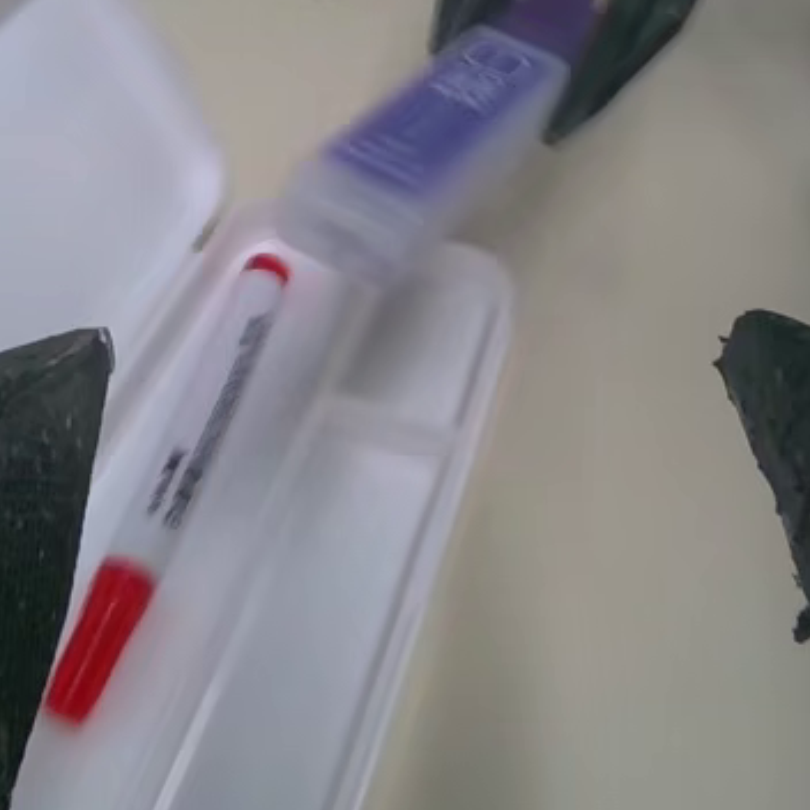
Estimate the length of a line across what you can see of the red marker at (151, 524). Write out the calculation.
Physical size ≈ 12.7 cm
Edge pixels: (60, 716), (280, 258)
Size in pixels = √((280 − 60)² + (716 − 258)²) = 508 px
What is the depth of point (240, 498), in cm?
22.2
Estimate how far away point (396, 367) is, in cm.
24.8
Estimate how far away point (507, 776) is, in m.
0.181
